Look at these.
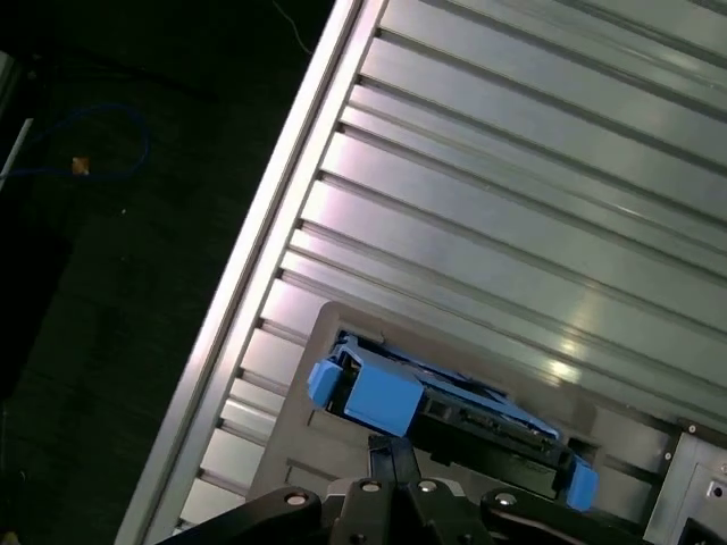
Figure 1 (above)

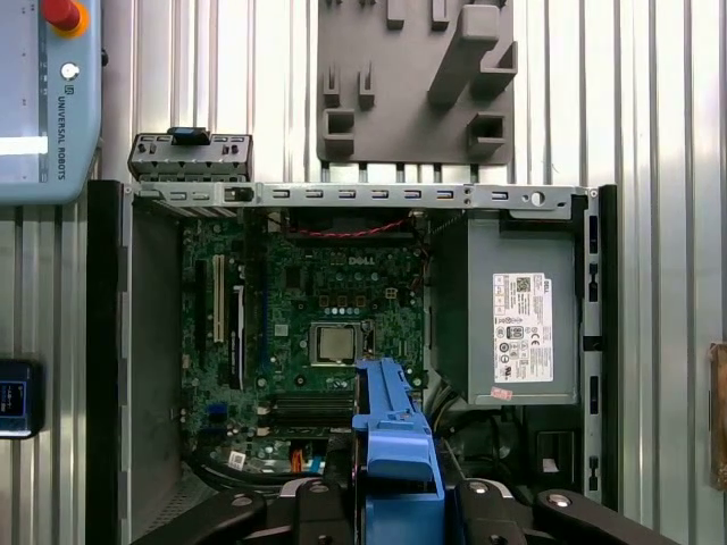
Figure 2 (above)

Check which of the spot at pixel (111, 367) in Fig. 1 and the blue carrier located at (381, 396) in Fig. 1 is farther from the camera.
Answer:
the spot at pixel (111, 367) in Fig. 1
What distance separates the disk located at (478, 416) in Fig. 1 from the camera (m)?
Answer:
0.182 metres
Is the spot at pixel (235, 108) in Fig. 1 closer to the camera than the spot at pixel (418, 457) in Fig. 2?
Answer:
no
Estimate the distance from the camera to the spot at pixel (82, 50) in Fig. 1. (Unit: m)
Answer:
1.150 metres
